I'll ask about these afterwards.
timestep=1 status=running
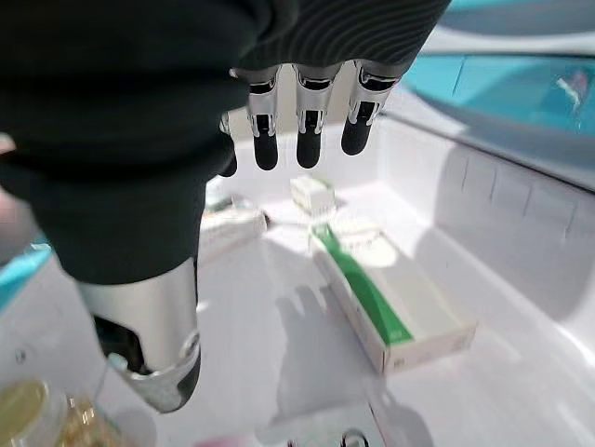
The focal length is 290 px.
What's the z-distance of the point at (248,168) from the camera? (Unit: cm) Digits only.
45.5
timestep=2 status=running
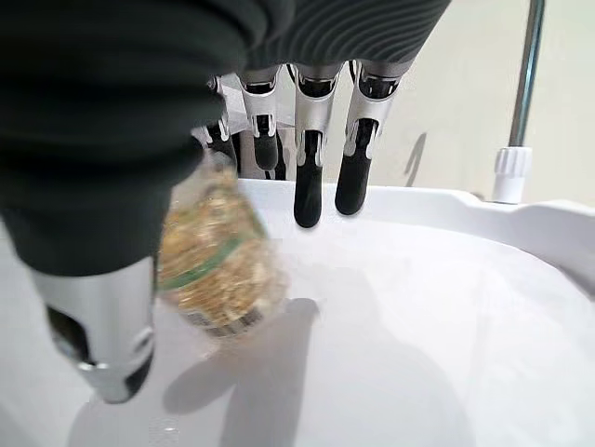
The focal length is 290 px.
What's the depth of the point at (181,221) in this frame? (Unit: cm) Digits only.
9.6
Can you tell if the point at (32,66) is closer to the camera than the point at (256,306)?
yes
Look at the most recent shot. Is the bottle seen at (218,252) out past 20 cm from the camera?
no
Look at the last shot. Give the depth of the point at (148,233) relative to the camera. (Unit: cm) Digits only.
5.4
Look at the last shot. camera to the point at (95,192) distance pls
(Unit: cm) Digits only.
4.4
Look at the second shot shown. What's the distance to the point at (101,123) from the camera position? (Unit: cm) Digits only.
4.1
